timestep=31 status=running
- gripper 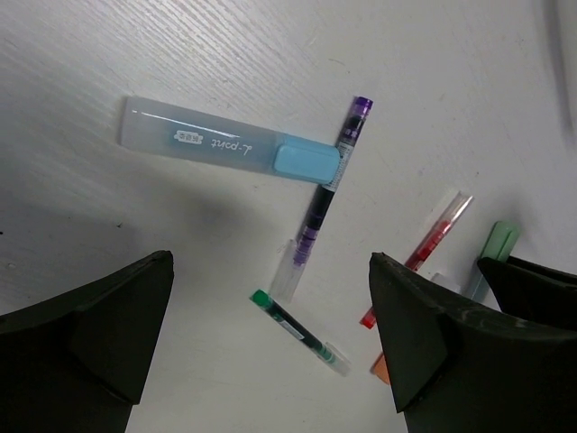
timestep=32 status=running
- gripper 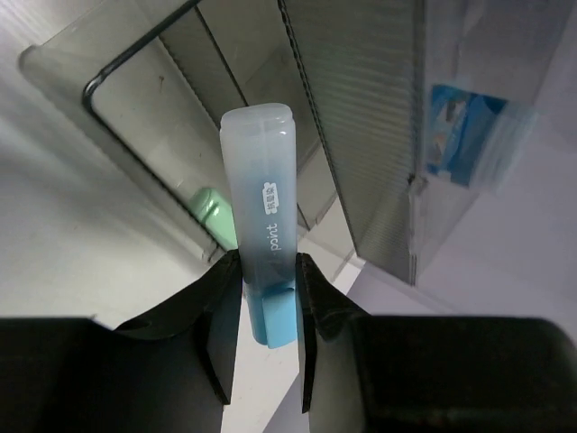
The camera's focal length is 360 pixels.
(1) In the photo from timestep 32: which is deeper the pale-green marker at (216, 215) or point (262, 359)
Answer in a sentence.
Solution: Point (262, 359) is more distant.
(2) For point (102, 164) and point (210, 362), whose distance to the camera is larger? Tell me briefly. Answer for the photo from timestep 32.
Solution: Point (102, 164), by depth.
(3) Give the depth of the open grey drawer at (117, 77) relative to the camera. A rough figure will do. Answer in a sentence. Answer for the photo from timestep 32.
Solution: The camera is 20 cm from the open grey drawer at (117, 77).
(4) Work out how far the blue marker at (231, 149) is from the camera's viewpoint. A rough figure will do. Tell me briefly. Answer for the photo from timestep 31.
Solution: 17 cm or so.
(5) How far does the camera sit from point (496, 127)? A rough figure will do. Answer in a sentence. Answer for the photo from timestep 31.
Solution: I'd estimate 28 cm.
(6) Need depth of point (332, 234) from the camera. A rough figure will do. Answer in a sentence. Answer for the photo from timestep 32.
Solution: Its depth is about 31 cm.
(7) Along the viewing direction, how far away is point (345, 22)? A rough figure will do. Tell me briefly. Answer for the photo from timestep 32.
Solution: Around 11 cm.
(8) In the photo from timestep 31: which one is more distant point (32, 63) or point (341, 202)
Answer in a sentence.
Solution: Point (341, 202) sits farther back.
